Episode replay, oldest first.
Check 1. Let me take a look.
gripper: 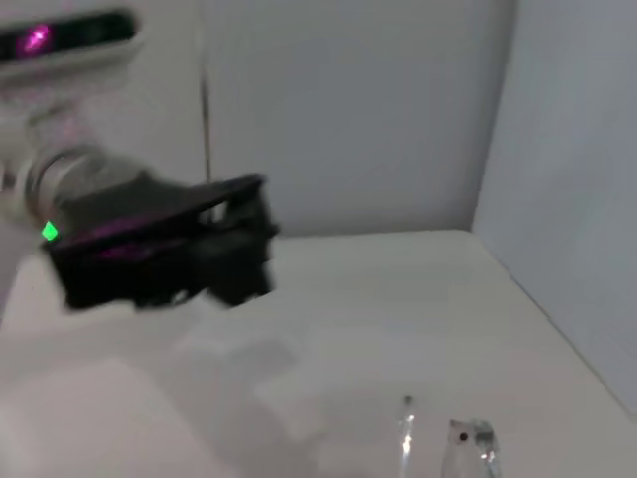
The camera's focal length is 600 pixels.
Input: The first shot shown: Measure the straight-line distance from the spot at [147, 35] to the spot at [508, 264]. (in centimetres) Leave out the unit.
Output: 50.7
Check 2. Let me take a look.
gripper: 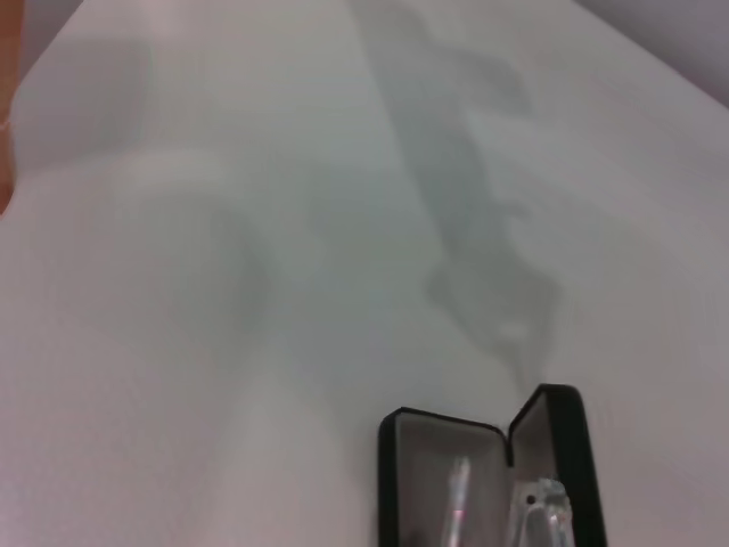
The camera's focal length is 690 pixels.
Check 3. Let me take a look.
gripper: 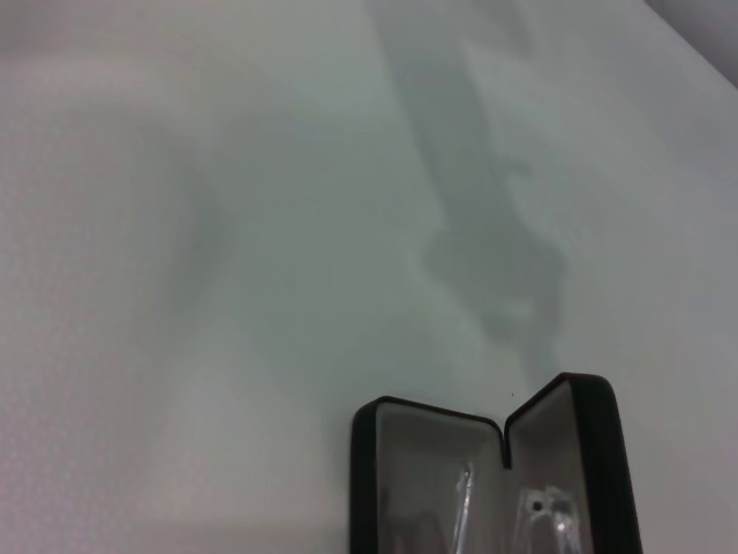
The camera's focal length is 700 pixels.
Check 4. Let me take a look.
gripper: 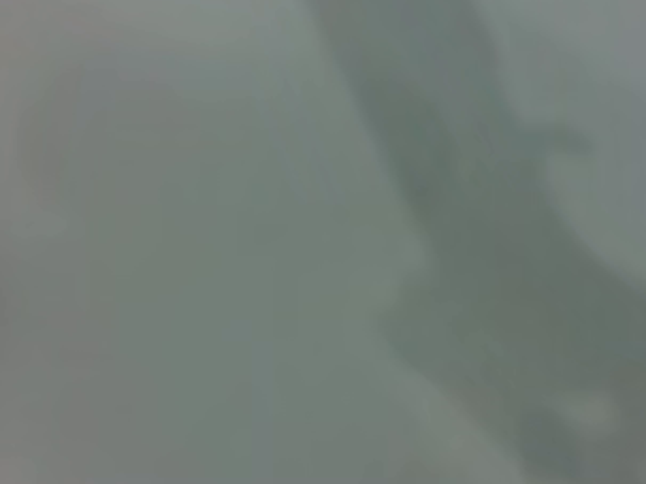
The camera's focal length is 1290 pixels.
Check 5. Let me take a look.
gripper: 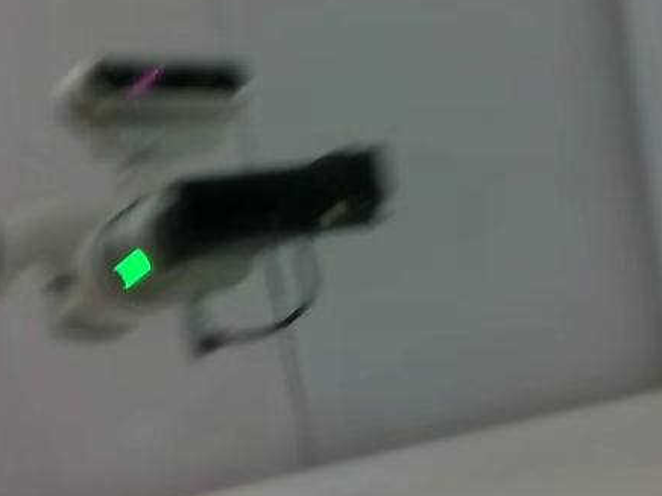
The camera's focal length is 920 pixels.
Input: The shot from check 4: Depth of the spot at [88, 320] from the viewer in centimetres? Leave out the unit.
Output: 26.8
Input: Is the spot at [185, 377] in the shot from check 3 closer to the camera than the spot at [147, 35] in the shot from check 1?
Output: yes
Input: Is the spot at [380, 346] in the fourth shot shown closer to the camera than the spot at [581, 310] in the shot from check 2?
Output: yes
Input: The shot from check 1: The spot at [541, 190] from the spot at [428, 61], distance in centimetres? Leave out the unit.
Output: 20.2
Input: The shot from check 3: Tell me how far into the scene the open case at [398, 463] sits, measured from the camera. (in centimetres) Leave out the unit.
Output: 26.0
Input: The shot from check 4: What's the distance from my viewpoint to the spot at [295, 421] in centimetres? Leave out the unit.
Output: 28.2
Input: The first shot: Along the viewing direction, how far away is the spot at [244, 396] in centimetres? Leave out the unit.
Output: 56.6
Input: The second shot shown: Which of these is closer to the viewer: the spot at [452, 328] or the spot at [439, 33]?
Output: spot at [452, 328]
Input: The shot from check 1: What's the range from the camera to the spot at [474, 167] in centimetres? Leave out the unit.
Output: 81.4
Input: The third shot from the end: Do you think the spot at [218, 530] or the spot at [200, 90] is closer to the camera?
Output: spot at [218, 530]
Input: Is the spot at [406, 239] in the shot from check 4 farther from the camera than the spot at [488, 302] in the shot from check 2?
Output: no
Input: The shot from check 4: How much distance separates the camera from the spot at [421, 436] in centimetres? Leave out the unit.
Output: 29.9
